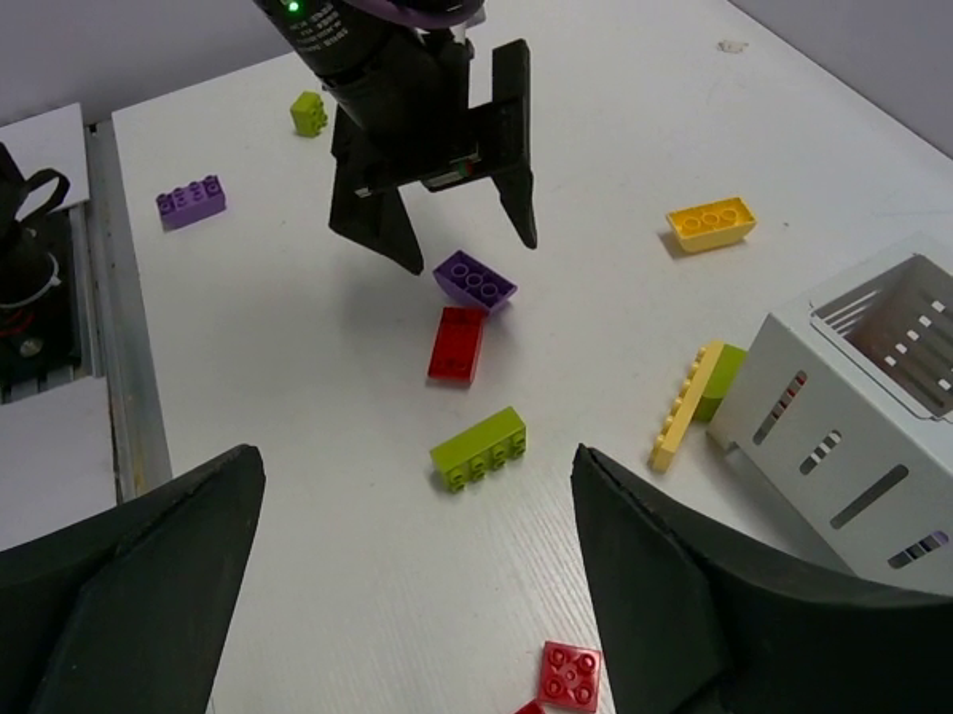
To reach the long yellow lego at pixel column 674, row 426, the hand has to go right.
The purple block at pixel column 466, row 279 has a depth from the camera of 19.5 inches.
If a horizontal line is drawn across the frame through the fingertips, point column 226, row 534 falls below it.
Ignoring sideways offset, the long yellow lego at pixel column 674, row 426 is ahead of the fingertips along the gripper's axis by 6.1 inches.
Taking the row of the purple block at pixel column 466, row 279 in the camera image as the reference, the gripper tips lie below it.
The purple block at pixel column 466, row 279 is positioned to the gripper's right.
